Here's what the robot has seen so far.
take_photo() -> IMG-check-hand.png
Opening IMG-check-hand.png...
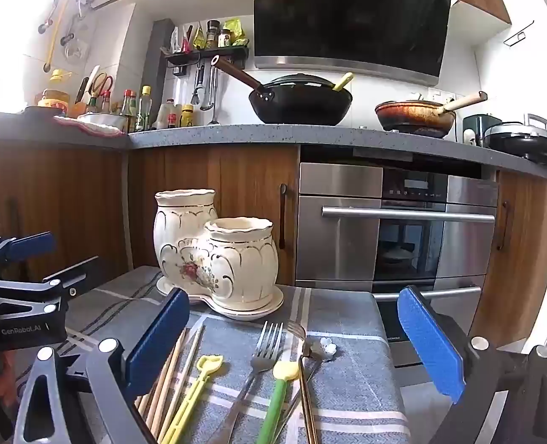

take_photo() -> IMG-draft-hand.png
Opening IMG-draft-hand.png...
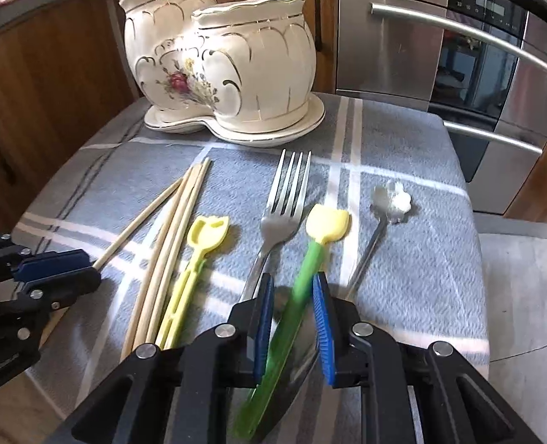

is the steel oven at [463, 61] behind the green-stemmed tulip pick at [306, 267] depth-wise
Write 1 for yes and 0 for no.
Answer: 1
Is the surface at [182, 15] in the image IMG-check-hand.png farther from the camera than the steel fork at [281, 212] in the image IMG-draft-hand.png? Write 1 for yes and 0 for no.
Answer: 1
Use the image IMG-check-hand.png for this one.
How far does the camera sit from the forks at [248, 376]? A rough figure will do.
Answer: About 204 mm
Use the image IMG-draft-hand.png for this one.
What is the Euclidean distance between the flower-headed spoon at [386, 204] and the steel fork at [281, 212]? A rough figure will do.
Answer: About 67 mm
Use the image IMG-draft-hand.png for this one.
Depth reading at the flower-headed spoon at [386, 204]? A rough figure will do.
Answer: About 152 mm
